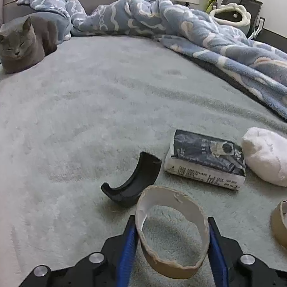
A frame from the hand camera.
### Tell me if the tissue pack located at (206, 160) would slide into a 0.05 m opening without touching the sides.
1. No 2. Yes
1.

